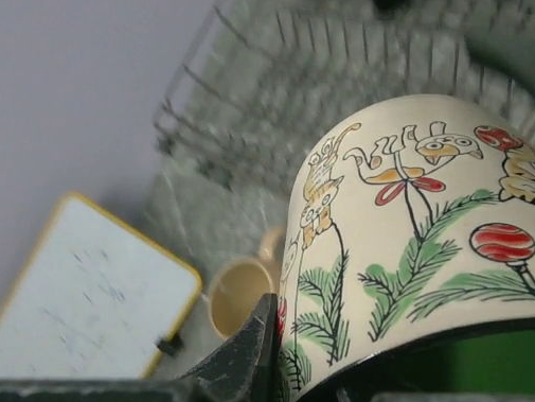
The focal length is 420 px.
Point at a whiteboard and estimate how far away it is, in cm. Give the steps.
Pixel: (99, 293)
Opposite edges: (17, 280), (158, 358)
Span in the image = √((158 − 17)² + (358 − 280)²) = 161 px
Real span ≈ 21.4 cm
Depth = focal length × real span ÷ span in the image = 420 × 21.4 ÷ 161 = 55.8 cm
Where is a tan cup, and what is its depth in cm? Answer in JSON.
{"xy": [247, 279], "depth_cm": 45.4}
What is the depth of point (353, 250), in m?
0.10
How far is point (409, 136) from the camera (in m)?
0.12
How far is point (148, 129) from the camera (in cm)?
64.3
